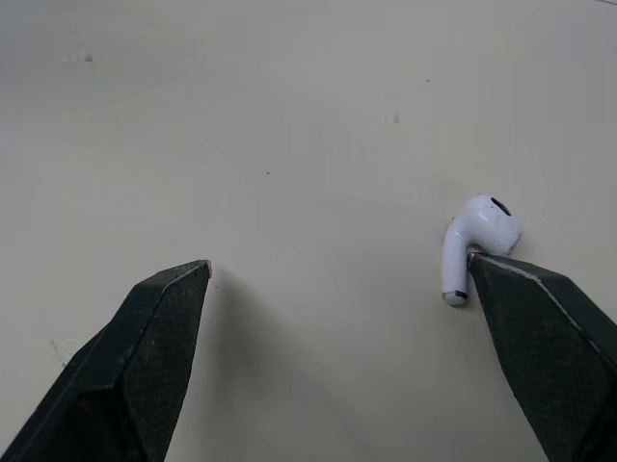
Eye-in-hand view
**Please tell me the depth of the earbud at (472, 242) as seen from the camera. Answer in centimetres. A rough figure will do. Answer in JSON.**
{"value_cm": 10}

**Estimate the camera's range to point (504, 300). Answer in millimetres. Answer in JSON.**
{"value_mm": 82}

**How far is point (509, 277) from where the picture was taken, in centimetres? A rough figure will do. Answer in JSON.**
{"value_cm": 8}

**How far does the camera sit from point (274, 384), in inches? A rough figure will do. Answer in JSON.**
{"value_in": 4}

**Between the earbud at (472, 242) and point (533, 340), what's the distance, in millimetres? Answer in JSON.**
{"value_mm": 34}

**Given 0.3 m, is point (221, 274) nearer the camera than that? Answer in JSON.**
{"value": true}

